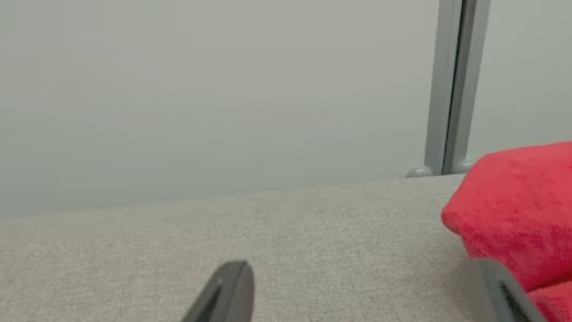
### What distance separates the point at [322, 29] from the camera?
roughly 62.9 cm

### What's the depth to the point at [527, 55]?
roughly 67.9 cm

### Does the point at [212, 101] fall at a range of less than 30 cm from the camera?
no

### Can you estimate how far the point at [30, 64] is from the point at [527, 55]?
roughly 57.1 cm

